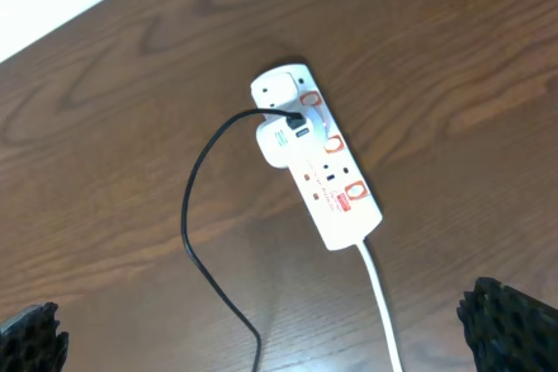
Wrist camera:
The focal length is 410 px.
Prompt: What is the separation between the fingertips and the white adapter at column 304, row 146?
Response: 328 millimeters.

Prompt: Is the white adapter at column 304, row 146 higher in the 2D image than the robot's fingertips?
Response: Yes.

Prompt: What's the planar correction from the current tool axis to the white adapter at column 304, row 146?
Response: Right by 56 millimeters, down by 73 millimeters.

